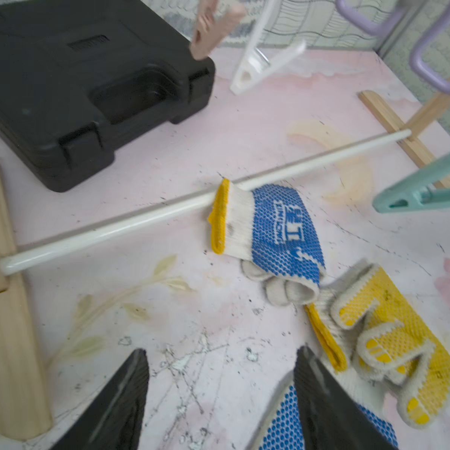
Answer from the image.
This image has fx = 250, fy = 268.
How should the yellow-dotted glove at [402, 354] be displaced, using the camera's left/right, up/down and forward/back directions, so that it sits where the blue-dotted glove at [262, 227] is?
[A] left 11.0 centimetres, down 9.9 centimetres and forward 6.1 centimetres
[B] right 11.0 centimetres, down 9.9 centimetres and forward 6.1 centimetres
[C] left 11.0 centimetres, up 9.9 centimetres and forward 6.1 centimetres
[D] right 11.0 centimetres, up 9.9 centimetres and forward 6.1 centimetres
[C] left 11.0 centimetres, up 9.9 centimetres and forward 6.1 centimetres
Is the blue-dotted glove at [262, 227] wider than what fits between fingers that open to 5 centimetres?
[A] No
[B] Yes
[B] Yes
